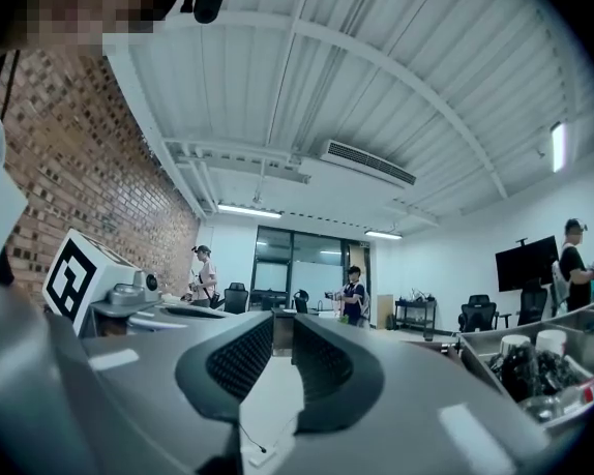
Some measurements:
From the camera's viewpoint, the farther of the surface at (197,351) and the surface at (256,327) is the surface at (256,327).
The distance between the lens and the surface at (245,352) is 70 mm.
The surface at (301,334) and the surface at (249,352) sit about 34 mm from each other.
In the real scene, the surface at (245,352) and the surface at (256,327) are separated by 15 mm, point to point.
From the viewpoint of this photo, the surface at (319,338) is 77 mm away.
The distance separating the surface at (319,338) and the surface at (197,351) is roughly 59 mm.
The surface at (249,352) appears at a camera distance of 74 mm.
